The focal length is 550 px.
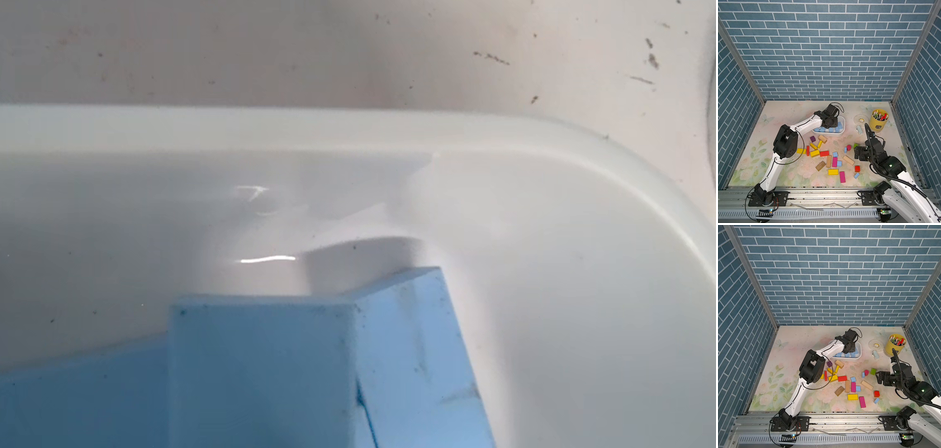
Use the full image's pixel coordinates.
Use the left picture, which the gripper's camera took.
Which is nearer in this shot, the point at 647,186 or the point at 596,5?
the point at 647,186

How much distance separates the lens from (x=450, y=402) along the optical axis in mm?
133

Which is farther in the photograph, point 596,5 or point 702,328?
point 596,5

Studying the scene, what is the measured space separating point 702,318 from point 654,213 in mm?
18

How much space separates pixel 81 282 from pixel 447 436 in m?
0.089

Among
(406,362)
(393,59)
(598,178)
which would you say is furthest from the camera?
(393,59)

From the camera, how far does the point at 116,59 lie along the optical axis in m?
0.124

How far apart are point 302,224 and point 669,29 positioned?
5.13 inches

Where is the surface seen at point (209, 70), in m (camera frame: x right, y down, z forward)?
(-0.037, -0.035, 0.132)

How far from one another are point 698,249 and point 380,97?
76 mm

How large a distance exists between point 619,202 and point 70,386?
109 millimetres

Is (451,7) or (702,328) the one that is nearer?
(702,328)

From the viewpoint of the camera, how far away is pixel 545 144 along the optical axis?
98mm

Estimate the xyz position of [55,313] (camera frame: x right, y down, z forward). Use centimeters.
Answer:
(-6.8, 1.9, 11.4)

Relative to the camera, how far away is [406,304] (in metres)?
0.133

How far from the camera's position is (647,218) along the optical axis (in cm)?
10.5

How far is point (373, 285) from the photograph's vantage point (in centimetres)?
13.5

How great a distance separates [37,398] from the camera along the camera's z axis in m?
0.104

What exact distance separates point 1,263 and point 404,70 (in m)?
0.108

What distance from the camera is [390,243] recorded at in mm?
146

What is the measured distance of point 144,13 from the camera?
0.416 feet

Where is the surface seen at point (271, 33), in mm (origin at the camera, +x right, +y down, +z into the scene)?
(-23, -45, 138)

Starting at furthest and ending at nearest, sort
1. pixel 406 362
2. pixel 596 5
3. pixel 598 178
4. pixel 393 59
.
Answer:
1. pixel 596 5
2. pixel 393 59
3. pixel 406 362
4. pixel 598 178
